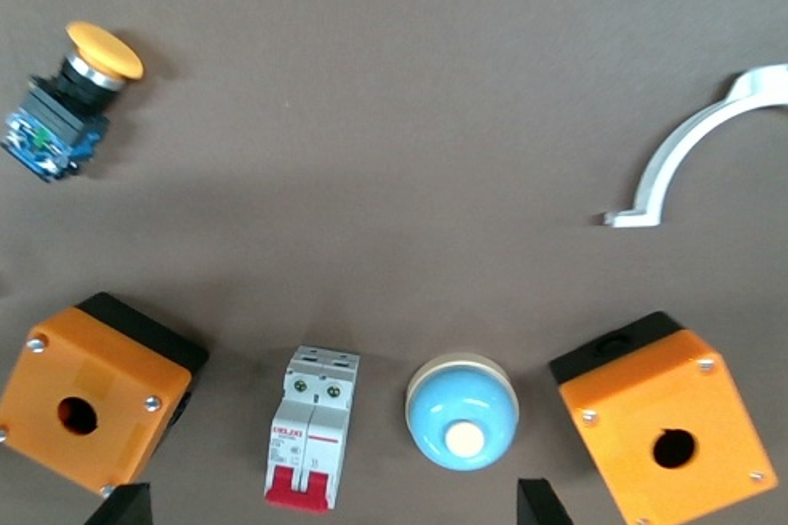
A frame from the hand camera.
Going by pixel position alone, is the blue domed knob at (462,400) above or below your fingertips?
Above.
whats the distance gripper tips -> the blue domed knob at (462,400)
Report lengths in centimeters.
Approximately 16.9cm.
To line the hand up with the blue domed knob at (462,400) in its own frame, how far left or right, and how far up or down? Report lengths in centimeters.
Right: 5.7cm, down: 2.9cm.
